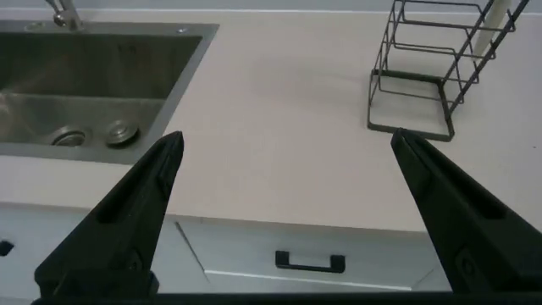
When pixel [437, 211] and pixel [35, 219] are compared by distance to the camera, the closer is pixel [437, 211].
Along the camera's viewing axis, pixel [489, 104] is 45.2 centimeters out.
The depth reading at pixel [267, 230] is 32.5 centimeters.
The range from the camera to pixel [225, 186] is 35.1 centimeters.
